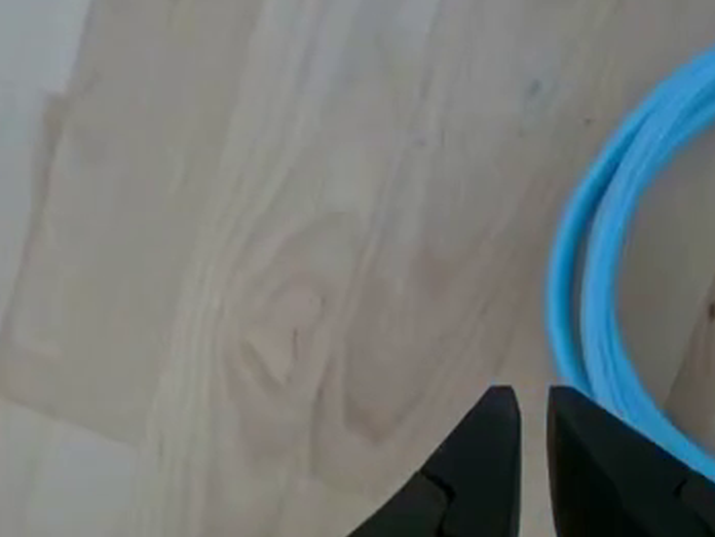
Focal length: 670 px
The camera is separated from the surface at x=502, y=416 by 90 mm.
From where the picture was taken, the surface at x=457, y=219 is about 182 mm away.
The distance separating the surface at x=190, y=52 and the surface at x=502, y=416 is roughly 148 mm.
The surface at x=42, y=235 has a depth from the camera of 213 mm.
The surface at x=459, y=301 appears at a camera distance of 184 mm.
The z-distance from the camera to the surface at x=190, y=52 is 196 mm.
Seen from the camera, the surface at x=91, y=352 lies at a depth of 213 mm.
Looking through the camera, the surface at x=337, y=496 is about 199 mm away.
